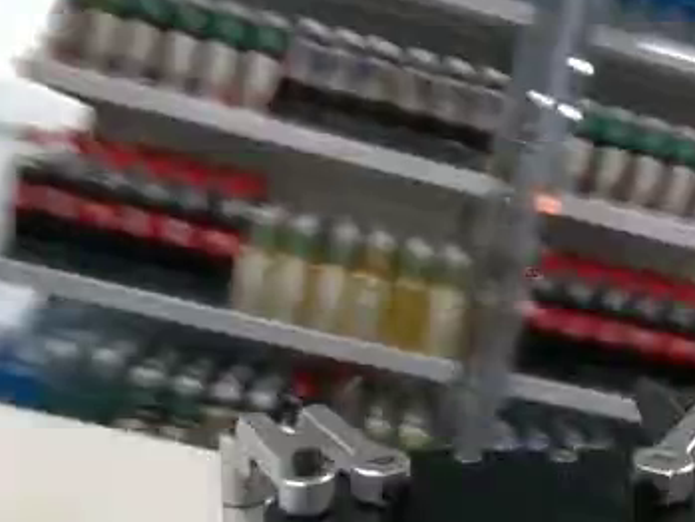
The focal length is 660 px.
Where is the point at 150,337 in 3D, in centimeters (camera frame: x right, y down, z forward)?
(-40.0, 15.8, 147.3)

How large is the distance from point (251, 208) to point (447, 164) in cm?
37.9

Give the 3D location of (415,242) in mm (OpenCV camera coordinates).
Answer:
(138, -38, 1299)

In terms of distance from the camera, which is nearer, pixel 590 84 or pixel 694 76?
pixel 694 76

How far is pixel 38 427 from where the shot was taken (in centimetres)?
54.2

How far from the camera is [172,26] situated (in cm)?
128.0

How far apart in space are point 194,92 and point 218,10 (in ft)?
0.524

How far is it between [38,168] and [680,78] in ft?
4.154

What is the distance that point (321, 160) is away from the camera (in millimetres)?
1516

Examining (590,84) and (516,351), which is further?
(590,84)

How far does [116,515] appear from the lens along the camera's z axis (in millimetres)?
447

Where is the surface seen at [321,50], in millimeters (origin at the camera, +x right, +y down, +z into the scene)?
(-45, -400, 1258)

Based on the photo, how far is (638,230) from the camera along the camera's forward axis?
122.3 centimetres

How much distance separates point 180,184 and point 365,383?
0.560m

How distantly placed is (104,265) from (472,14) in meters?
0.844

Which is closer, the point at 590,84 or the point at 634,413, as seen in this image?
the point at 634,413

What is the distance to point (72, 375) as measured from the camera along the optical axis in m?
1.285

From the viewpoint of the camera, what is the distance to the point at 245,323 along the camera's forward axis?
1.246 metres

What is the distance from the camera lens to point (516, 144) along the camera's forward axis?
46.90 inches

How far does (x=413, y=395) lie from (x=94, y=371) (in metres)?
0.619

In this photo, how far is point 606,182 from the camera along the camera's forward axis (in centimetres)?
124.5
